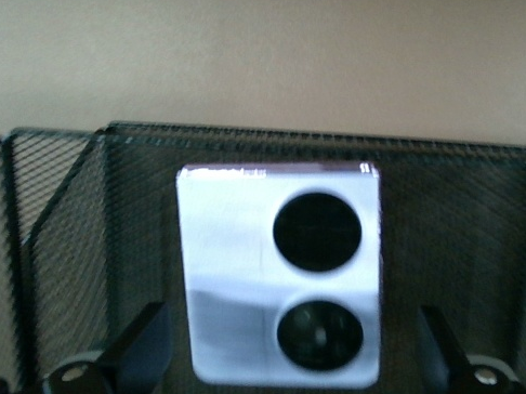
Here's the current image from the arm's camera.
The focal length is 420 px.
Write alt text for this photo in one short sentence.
A pale rectangular object with two large black circles in front of dark wire mesh, between two dark gripper fingers.
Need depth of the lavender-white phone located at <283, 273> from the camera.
15.2 cm
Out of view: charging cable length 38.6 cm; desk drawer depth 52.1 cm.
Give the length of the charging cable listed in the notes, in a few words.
38.6 cm
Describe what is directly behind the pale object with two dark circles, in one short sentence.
A dark wire mesh panel stands behind it, with a plain beige surface above.
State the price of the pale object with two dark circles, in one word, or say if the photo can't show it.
Unknown
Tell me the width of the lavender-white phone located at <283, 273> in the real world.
7.3 cm
